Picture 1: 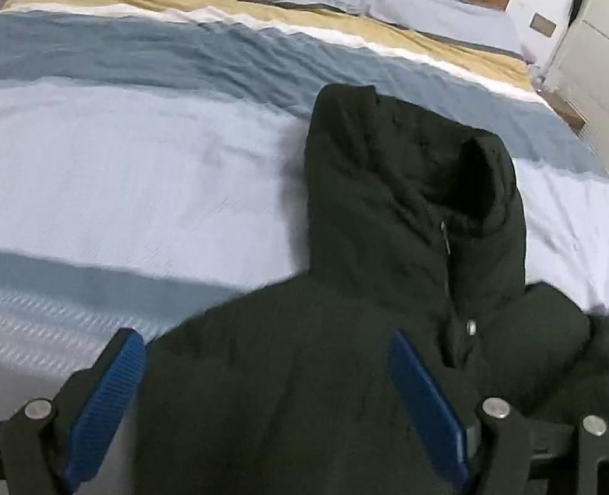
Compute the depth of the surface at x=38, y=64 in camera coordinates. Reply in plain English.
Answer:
Roughly 45.4cm.
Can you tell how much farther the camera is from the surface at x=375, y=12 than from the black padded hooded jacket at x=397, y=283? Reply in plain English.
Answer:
Approximately 57.7cm.
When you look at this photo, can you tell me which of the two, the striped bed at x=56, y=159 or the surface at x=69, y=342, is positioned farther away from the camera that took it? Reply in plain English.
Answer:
The striped bed at x=56, y=159, it's more distant.
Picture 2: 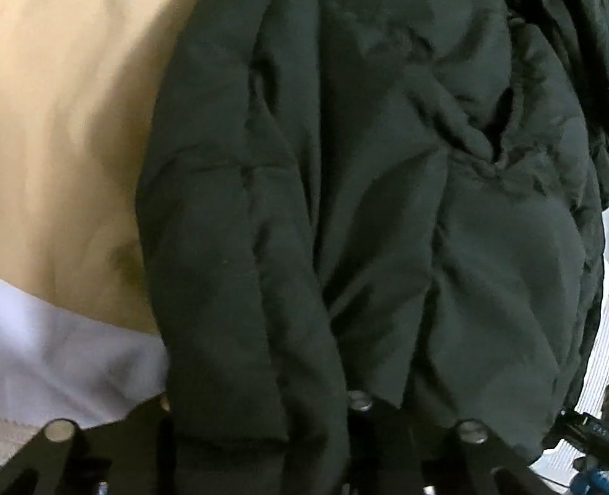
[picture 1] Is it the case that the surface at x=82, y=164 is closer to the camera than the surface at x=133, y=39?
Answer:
yes
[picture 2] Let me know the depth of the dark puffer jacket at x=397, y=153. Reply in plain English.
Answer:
I'd estimate 11.3cm.
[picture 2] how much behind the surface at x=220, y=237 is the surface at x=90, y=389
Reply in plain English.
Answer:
I'd say 2.3cm.
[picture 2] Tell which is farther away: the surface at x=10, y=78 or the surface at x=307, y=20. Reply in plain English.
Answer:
Probably the surface at x=307, y=20.
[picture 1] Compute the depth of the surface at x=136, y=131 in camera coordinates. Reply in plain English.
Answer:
The depth is 42.1cm.
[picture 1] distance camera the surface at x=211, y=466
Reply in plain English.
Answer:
Close to 20.1cm.
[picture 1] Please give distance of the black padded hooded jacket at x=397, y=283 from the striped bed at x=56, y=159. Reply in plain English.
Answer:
They're about 38.7cm apart.
